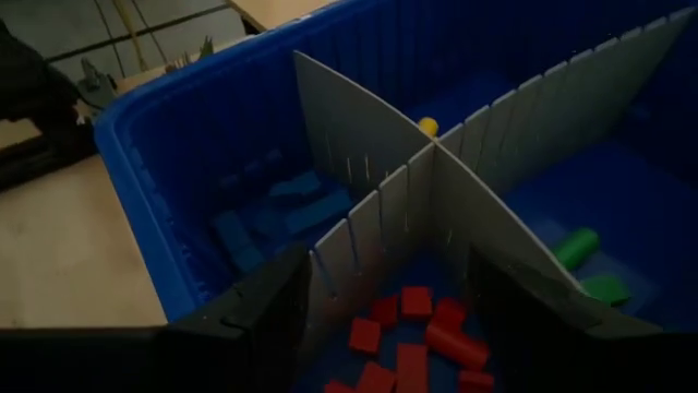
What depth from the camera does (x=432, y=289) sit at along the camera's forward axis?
15.49 inches

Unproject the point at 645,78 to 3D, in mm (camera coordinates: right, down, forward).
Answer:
(343, -140, 410)

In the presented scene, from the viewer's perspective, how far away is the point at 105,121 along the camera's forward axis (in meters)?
0.300

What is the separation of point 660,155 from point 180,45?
233.6 cm

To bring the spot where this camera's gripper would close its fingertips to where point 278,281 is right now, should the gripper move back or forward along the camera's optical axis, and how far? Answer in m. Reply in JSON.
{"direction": "back", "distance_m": 0.033}

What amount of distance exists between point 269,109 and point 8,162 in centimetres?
44.3

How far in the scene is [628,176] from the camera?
45.3 centimetres

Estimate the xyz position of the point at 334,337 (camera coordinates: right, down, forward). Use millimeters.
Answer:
(-18, 144, 362)

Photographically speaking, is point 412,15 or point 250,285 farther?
point 412,15

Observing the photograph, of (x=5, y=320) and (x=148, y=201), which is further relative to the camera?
(x=5, y=320)

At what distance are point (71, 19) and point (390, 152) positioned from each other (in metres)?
3.039

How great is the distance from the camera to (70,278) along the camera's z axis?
0.432 metres

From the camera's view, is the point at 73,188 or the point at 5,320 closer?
the point at 5,320

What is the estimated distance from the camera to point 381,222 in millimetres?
284

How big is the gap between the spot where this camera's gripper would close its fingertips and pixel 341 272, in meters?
0.182

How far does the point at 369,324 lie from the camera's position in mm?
356

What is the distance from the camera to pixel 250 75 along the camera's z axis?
36.1 centimetres

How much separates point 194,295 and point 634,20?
50.8cm

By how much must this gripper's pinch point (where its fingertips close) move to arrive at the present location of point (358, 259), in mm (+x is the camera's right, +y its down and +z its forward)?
(-5, 33, 185)

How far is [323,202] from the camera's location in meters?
0.459

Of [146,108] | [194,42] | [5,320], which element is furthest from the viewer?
[194,42]

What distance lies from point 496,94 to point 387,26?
0.226 m

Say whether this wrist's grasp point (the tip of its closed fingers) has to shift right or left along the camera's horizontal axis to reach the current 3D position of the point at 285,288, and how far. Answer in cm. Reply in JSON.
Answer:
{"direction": "left", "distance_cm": 2.5}

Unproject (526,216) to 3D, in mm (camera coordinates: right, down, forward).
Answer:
(214, 24, 431)

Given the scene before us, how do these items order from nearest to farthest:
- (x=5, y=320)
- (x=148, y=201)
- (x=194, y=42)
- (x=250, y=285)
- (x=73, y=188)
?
1. (x=250, y=285)
2. (x=148, y=201)
3. (x=5, y=320)
4. (x=73, y=188)
5. (x=194, y=42)

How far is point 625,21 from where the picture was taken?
393 millimetres

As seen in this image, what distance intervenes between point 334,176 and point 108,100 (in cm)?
43.9
